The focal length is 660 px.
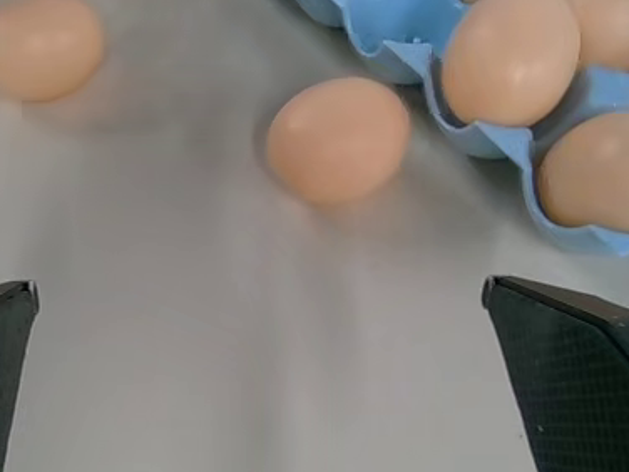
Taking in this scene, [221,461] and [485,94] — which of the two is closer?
[221,461]

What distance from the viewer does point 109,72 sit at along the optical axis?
27.6cm

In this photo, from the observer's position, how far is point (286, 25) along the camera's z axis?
30.3 centimetres

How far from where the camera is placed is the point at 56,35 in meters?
0.241

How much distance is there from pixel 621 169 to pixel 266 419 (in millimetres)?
131

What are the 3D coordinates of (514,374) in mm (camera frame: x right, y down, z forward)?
(28, 20, 99)

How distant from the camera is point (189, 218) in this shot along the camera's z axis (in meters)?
0.230

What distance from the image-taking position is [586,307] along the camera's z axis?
0.281ft

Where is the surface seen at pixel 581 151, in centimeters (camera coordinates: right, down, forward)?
(8.3, -2.7, 21.9)

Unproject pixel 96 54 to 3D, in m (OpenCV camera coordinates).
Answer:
(-0.087, -0.073, 0.257)

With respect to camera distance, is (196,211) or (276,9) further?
(276,9)

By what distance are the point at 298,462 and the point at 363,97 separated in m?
0.119

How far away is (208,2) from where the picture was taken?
0.312 meters

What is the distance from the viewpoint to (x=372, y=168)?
0.743ft

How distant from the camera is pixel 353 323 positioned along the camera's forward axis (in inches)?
8.17

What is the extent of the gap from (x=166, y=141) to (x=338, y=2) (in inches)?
3.39

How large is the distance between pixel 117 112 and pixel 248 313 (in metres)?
0.109

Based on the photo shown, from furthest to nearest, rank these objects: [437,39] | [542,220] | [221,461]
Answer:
[437,39]
[542,220]
[221,461]

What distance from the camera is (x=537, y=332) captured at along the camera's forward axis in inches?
3.61

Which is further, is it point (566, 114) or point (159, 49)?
point (159, 49)

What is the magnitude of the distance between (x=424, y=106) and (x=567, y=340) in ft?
0.653

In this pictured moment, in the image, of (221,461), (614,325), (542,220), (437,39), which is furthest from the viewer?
(437,39)

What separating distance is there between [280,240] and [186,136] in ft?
0.204
